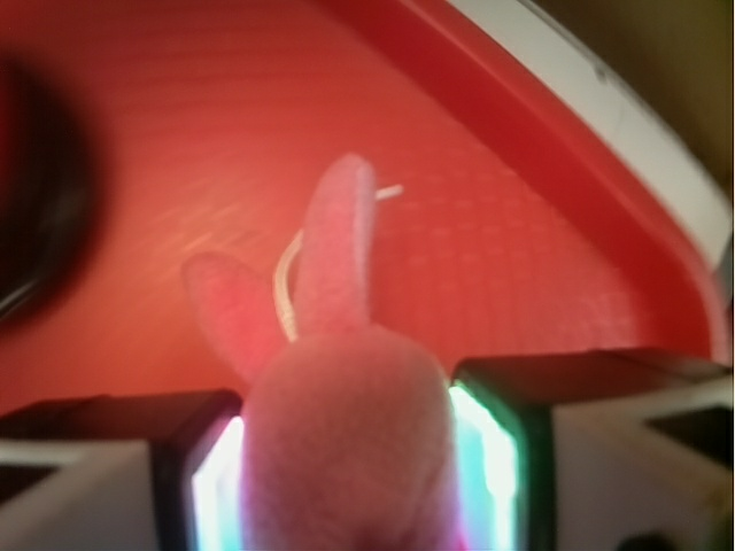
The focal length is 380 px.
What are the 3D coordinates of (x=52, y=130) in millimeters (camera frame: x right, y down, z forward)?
(-87, -44, 104)

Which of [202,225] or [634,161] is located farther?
[634,161]

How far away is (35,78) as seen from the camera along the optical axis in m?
0.104

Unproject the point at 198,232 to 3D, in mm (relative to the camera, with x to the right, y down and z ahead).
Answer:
(-43, -14, 107)

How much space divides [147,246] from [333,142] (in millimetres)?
62

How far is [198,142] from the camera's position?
0.109 metres

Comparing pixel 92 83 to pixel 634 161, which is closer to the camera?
pixel 92 83

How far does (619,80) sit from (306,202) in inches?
5.00

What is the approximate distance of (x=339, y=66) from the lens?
116 mm

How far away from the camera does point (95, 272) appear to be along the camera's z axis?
0.103m

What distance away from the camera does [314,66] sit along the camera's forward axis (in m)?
0.115

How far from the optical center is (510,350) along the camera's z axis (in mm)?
117

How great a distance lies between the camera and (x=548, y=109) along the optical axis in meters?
0.105

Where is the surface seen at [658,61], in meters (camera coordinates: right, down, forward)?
(0.113, -0.080, 0.123)

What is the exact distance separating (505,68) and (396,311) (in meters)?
0.077

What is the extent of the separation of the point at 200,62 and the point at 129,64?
2.2 centimetres

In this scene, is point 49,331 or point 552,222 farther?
point 552,222

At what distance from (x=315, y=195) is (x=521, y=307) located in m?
0.073

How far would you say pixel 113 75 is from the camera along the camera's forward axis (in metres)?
0.107

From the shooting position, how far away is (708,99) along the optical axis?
0.122 metres

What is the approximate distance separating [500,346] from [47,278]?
0.134 metres
